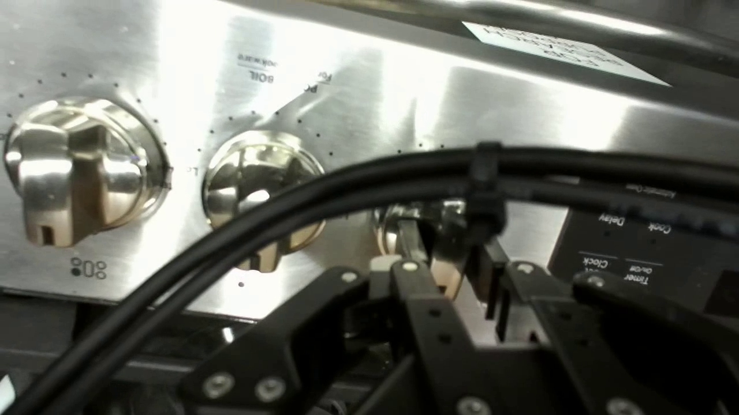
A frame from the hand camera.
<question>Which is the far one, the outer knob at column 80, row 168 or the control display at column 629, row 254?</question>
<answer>The control display.</answer>
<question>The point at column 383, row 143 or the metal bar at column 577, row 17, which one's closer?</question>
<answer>The point at column 383, row 143.</answer>
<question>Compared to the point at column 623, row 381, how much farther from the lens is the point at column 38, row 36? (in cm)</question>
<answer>7.6 cm.</answer>
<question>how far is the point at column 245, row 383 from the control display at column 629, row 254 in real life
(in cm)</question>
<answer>19.5 cm.</answer>
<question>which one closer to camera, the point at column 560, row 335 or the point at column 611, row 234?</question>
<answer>The point at column 560, row 335.</answer>
